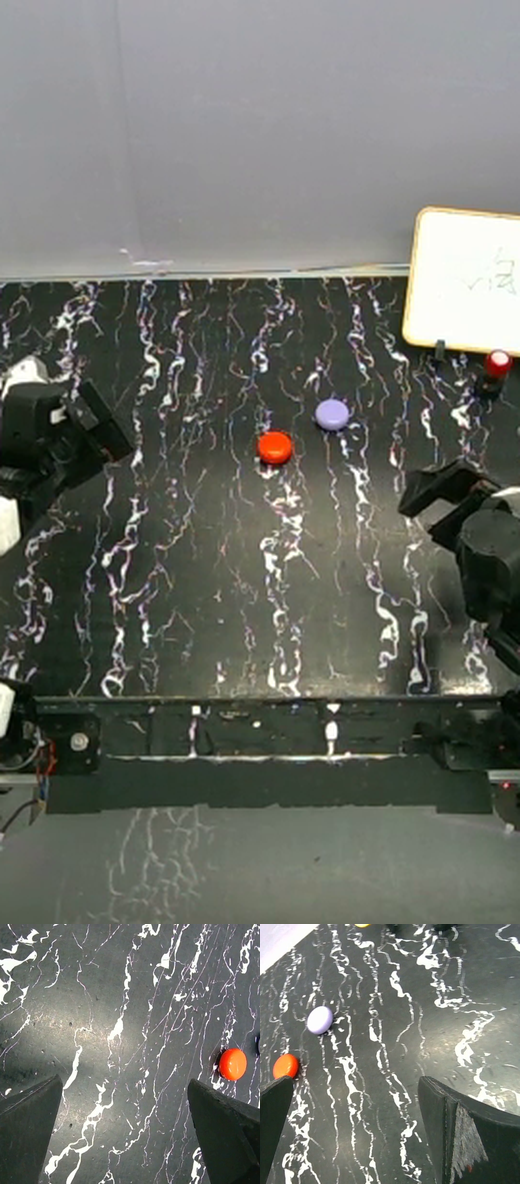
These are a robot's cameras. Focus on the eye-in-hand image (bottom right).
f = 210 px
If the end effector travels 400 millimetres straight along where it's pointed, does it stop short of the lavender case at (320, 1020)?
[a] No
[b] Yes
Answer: [a]
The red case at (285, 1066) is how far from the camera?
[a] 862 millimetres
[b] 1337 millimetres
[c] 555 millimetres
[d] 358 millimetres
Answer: [d]
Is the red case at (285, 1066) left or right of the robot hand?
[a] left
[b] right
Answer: [a]
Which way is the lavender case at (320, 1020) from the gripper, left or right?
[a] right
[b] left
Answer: [b]
